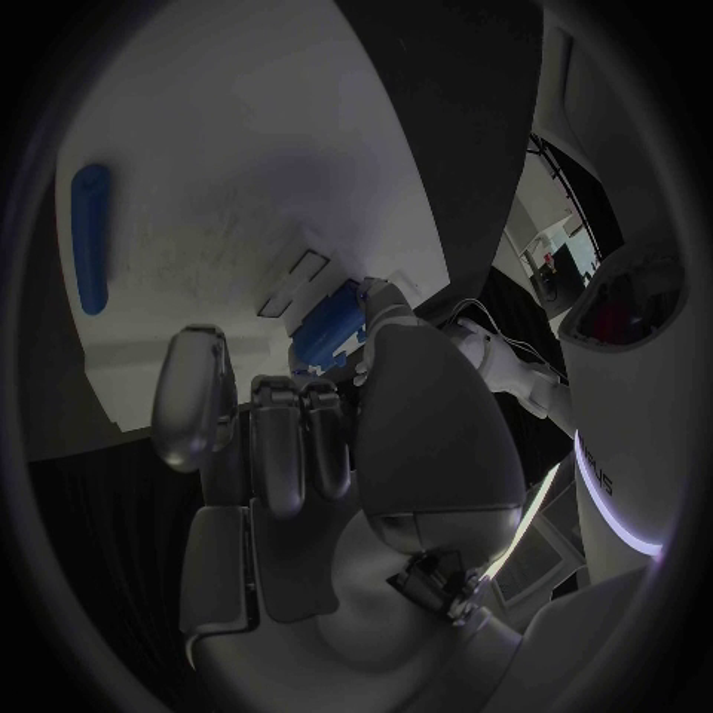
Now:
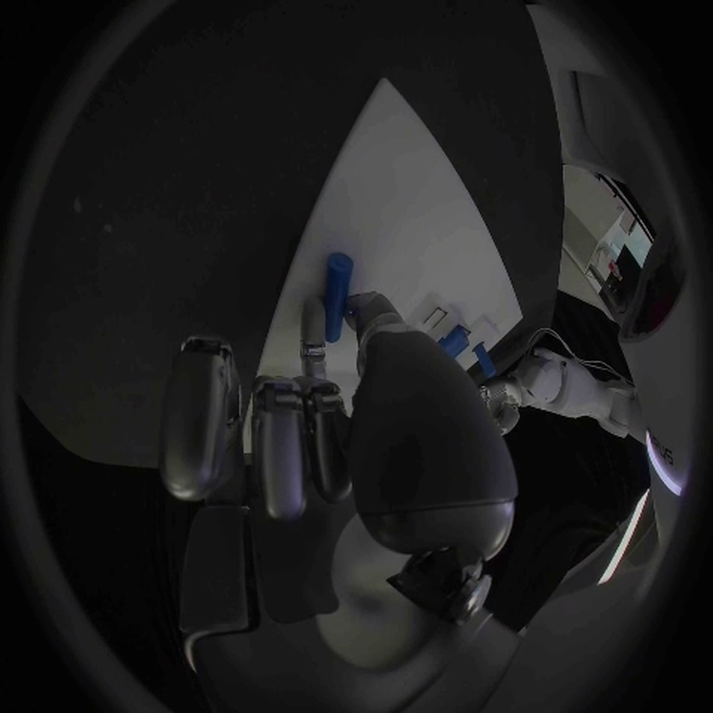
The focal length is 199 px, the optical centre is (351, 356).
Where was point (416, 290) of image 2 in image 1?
[274, 221]
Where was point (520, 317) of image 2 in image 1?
[447, 283]
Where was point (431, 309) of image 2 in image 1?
[309, 253]
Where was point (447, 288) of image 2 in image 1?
[335, 224]
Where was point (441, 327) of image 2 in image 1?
[325, 281]
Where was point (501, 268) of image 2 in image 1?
[427, 212]
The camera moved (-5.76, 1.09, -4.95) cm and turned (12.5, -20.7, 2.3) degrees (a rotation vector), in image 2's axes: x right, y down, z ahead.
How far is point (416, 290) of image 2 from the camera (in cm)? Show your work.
In image 1: (274, 221)
Lens distortion: too large to triangulate
Estimated depth ≈ 15.3 cm
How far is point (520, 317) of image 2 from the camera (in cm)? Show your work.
In image 1: (447, 283)
Lens distortion: too large to triangulate
Estimated depth ≈ 29.1 cm
